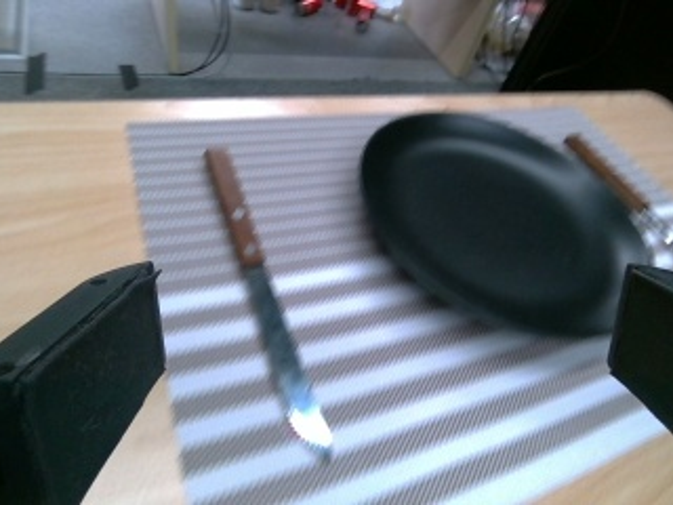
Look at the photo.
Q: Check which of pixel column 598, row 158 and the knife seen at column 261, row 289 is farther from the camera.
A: Pixel column 598, row 158 lies farther out.
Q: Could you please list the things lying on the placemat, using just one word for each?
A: Knife, plate, fork
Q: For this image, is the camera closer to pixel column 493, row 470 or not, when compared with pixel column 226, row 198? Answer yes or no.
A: yes
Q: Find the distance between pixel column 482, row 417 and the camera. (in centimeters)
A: Its depth is about 23.7 cm.
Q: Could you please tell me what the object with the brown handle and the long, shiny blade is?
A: It is a knife.
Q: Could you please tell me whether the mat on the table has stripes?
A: Yes, the mat has grey and white stripes.
